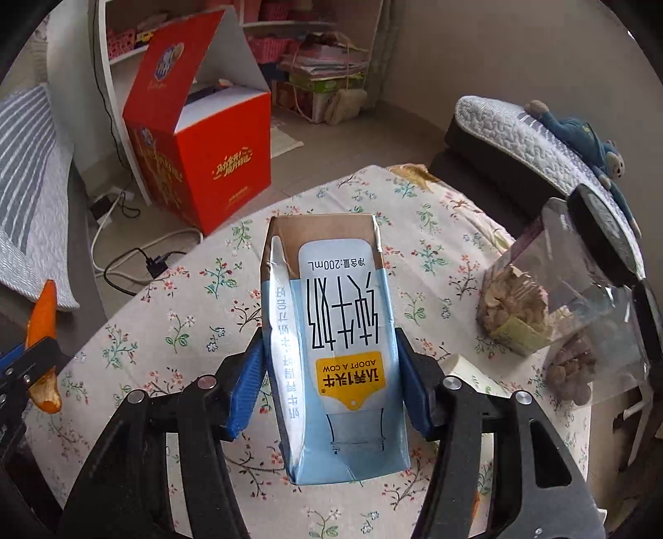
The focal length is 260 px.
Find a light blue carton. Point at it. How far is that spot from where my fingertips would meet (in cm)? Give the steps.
Where the fingertips would meet: pixel (334, 342), depth ≈ 12.9 cm
Light blue carton: pixel (327, 315), depth ≈ 10.1 cm
Forward = object depth - fingertip depth = 10.1 - 12.9 = -2.8 cm
Right of the fingertips ≈ -0.3 cm
Down from the fingertips ≈ -1.9 cm
Distance = √(forward² + right² + down²) = √((-2.8)² + (-0.3)² + (-1.9)²) = 3.4 cm
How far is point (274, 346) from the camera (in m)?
0.094
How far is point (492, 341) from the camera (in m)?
0.221
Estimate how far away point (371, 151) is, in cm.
85.9
